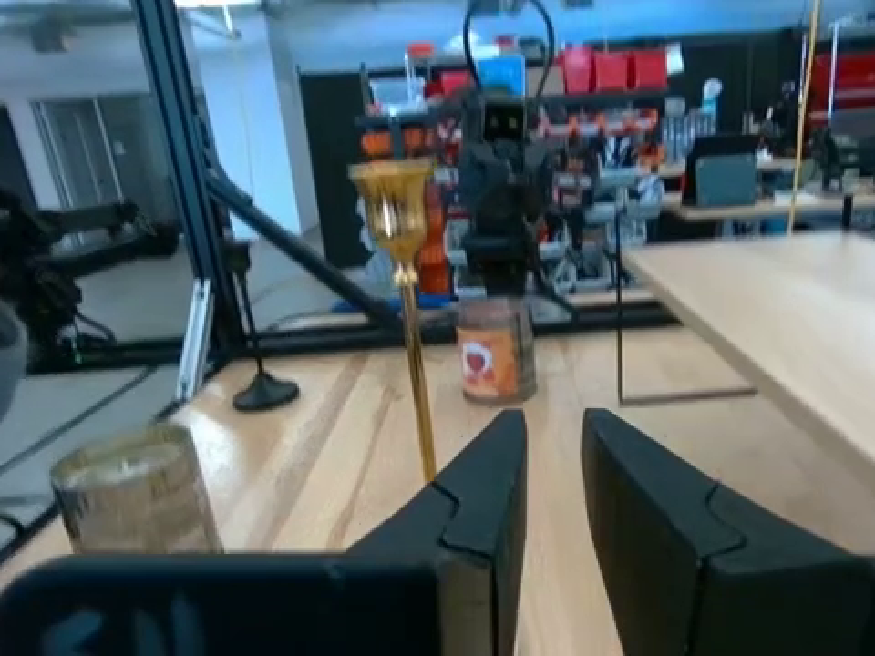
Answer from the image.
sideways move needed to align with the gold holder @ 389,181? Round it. Left: 5 centimetres.
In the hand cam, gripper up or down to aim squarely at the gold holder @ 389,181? Up.
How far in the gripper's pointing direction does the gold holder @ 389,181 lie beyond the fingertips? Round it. 13 centimetres.
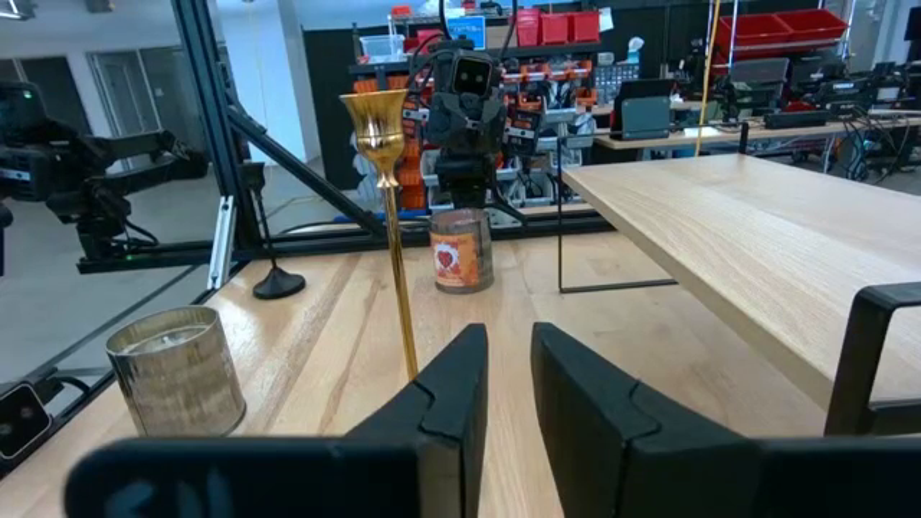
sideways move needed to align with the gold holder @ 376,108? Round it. Left: 5 centimetres.
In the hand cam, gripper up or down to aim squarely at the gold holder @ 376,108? Up.
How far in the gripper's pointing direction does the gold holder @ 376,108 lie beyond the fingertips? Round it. 13 centimetres.
